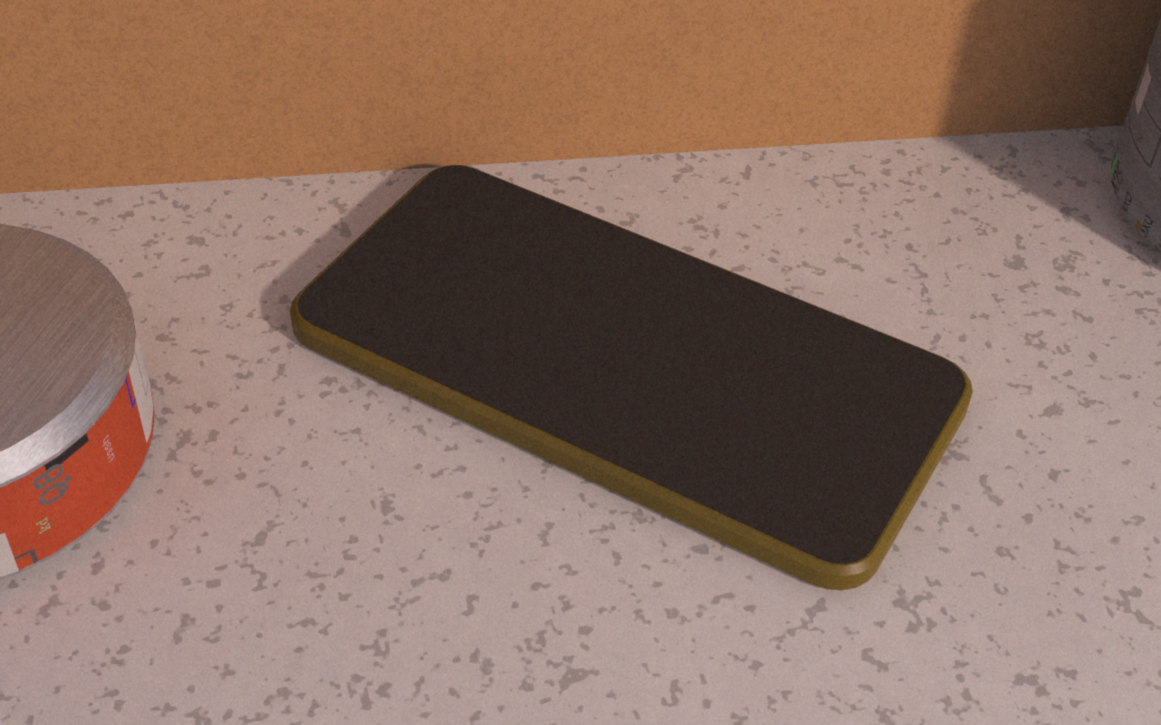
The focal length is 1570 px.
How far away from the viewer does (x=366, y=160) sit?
0.424 metres

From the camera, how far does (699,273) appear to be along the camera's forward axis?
38.9cm

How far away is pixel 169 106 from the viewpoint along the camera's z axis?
0.403 metres

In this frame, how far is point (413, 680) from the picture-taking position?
12.36 inches

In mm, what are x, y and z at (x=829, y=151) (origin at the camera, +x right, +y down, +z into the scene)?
(69, -59, 439)

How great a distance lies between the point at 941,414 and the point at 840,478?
0.106ft

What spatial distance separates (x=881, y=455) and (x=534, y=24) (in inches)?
5.59

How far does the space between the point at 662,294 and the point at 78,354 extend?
0.138 meters

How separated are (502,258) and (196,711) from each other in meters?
0.138

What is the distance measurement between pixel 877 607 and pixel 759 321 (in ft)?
0.263

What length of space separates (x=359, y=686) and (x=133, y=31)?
0.577 feet

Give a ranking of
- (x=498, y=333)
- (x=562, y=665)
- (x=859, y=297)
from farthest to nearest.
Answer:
(x=859, y=297) > (x=498, y=333) > (x=562, y=665)

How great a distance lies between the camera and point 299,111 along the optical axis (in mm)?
409

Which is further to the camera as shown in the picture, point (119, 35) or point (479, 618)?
point (119, 35)

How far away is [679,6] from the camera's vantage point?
0.402 metres

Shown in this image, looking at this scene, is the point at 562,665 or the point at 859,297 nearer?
the point at 562,665

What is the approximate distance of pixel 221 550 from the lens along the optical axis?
335 millimetres

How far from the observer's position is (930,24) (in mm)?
417

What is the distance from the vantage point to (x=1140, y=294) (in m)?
0.401

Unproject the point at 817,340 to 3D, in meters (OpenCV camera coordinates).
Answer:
(0.056, -0.005, 0.374)

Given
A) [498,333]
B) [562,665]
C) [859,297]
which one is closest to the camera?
[562,665]

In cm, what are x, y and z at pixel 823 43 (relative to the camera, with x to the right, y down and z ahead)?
(6.4, -8.5, 41.6)

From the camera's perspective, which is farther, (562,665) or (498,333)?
(498,333)
